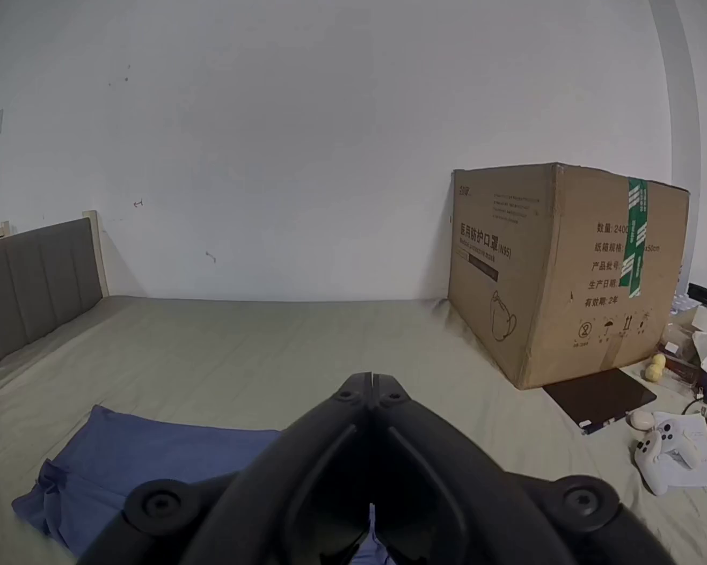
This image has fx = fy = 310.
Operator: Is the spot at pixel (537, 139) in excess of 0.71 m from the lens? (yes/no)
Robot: yes
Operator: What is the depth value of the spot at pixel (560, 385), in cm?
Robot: Looks like 58.9 cm.
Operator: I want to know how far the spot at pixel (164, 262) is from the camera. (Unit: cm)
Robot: It's about 110.8 cm away.
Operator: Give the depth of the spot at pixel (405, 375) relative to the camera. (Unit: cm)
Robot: Its depth is about 69.0 cm.
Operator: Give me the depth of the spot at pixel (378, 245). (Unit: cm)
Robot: The camera is 111.0 cm from the spot at pixel (378, 245).
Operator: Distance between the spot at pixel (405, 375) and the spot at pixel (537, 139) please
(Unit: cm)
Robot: Best guess: 103.5 cm.
